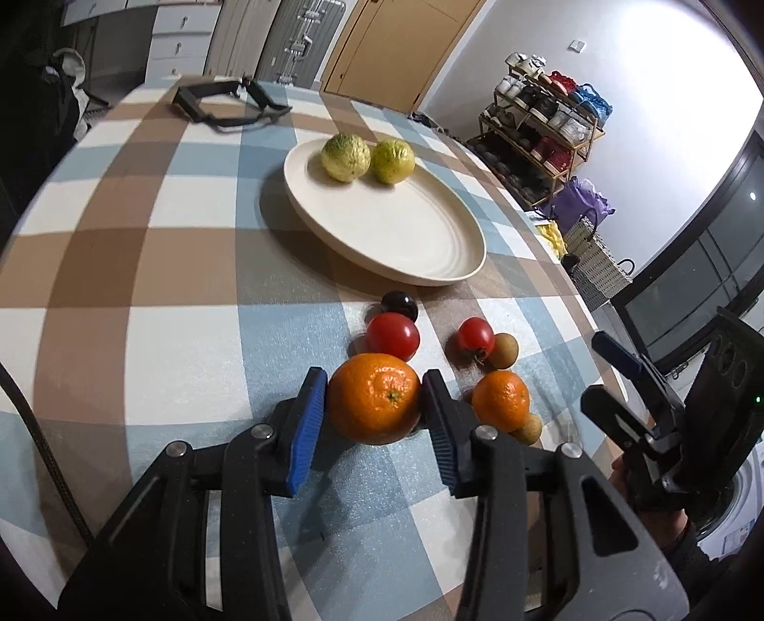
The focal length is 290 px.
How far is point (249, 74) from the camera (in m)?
1.147
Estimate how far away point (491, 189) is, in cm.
48.2
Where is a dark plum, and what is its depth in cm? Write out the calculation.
Position in the image: (399, 306)
Endpoints: (382, 297), (418, 310)
Apparent span = √((418 - 382)² + (310 - 297)²) = 38 px
Actual span ≈ 2.4 cm
Depth = focal length · actual span / apparent span = 290 · 2.4 / 38 = 18.3 cm
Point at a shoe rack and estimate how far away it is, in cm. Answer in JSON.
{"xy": [545, 120], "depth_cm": 117.7}
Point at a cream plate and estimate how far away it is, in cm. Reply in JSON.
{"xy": [406, 239], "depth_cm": 25.5}
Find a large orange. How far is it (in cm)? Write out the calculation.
Position in the image: (374, 399)
Endpoints: (327, 398), (419, 399)
Apparent span = √((419 - 327)² + (399 - 398)²) = 92 px
Actual span ≈ 3.6 cm
Depth = focal length · actual span / apparent span = 290 · 3.6 / 92 = 11.3 cm
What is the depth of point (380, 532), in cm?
11.2
